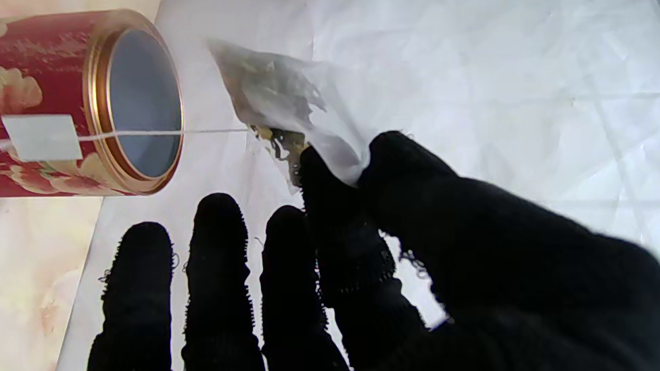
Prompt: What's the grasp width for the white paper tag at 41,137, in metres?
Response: 0.022 m

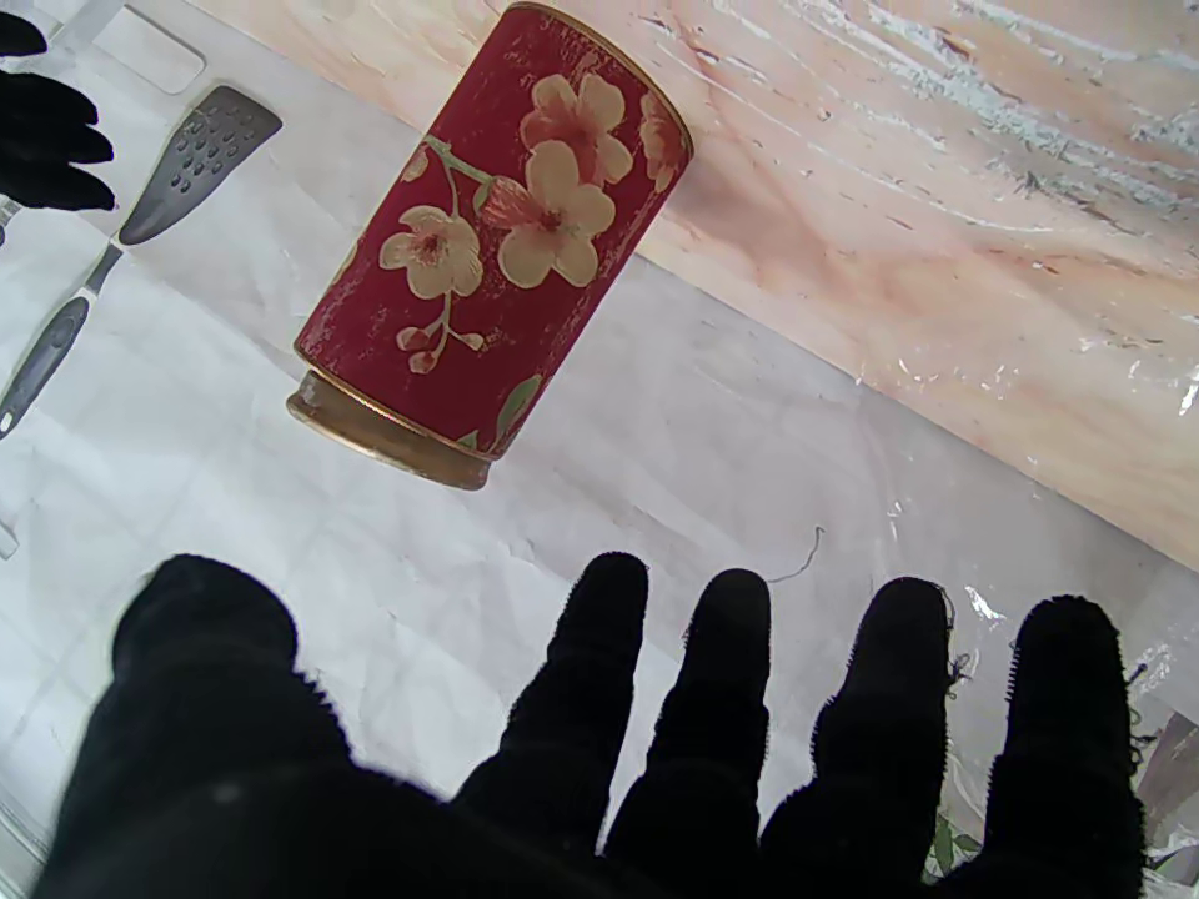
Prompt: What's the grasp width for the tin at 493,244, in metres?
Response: 0.097 m

